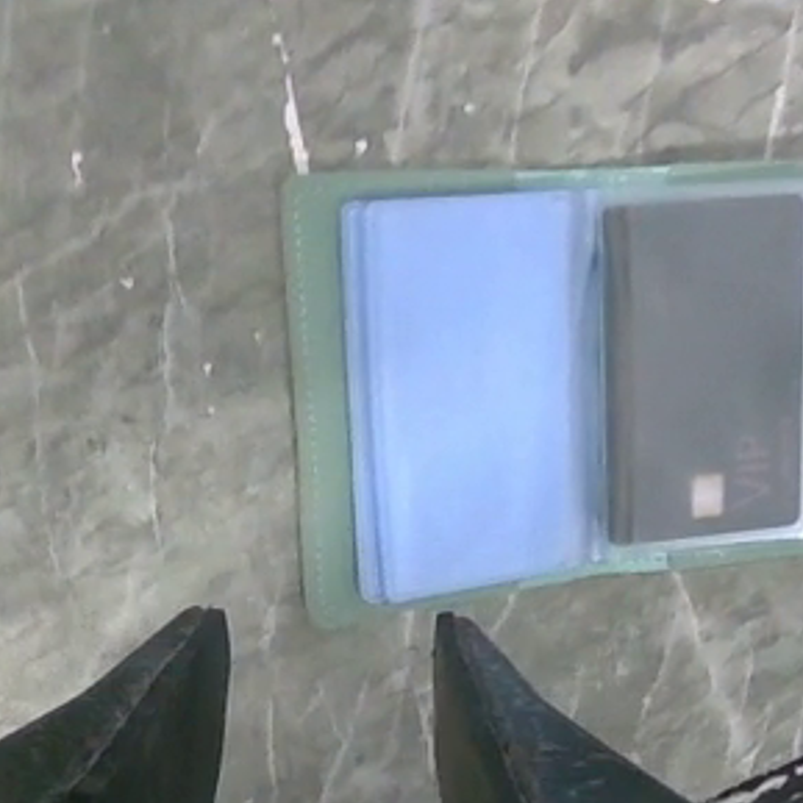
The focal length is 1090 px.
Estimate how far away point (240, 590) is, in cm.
25.5
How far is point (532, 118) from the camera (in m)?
0.260
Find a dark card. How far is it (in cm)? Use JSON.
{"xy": [704, 273], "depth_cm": 26.9}
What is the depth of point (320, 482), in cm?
25.6
